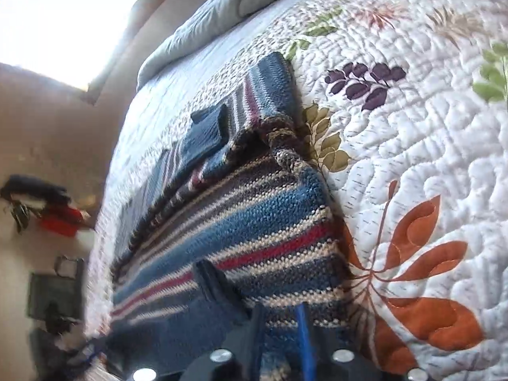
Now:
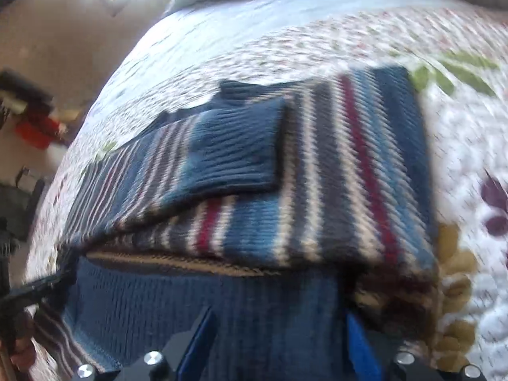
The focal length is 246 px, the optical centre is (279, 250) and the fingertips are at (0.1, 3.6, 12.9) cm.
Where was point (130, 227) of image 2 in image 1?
[158, 206]
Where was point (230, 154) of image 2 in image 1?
[202, 141]
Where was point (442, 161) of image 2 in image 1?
[303, 83]
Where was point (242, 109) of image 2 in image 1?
[204, 120]
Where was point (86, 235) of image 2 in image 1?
[132, 235]
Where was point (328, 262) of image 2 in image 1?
[244, 145]
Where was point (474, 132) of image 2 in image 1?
[320, 57]
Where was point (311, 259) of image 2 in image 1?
[235, 150]
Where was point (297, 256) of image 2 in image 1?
[230, 153]
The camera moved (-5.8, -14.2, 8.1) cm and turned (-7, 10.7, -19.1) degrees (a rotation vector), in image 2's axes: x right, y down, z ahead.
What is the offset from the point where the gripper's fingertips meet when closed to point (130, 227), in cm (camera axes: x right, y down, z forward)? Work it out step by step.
In image 1: (158, 206)
Lens distortion: too large to triangulate
Depth by eye ≈ 18.7 cm
Right of the camera ≈ -13.2 cm
Down from the camera ≈ -2.0 cm
Offset = (right, down, depth) − fingertips = (-13.2, -2.0, 18.7) − (0.1, 3.6, 12.9) = (-13.3, -5.6, 5.8) cm
Between the fingers? no
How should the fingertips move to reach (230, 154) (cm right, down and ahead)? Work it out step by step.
In image 1: (202, 141)
Lens distortion: too large to triangulate
Depth by eye ≈ 17.4 cm
Right of the camera ≈ -3.8 cm
Down from the camera ≈ -7.3 cm
Offset = (right, down, depth) − fingertips = (-3.8, -7.3, 17.4) − (0.1, 3.6, 12.9) = (-3.9, -10.9, 4.5) cm
Between the fingers? no
